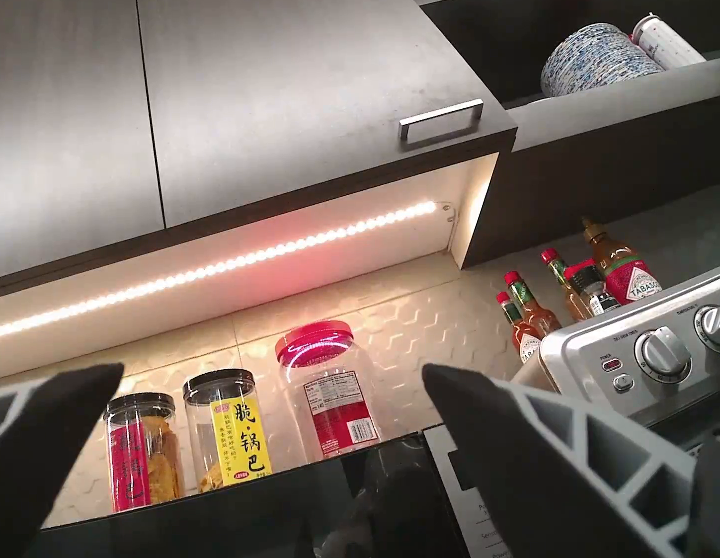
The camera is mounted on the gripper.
Can you tell me which is farther away, the point at <387, 13> or the point at <205, 155>?
A. the point at <387, 13>
B. the point at <205, 155>
A

What's the distance to the point at <362, 507> from the camera position?
A. 9.9 in
B. 4.8 in
C. 6.9 in
D. 14.2 in
D

Do you think the point at <467, 519> or the point at <433, 308> is closer to the camera?
A. the point at <433, 308>
B. the point at <467, 519>
B

closest to cam between the point at <505, 328> and the point at <149, 539>?
A. the point at <505, 328>
B. the point at <149, 539>
B

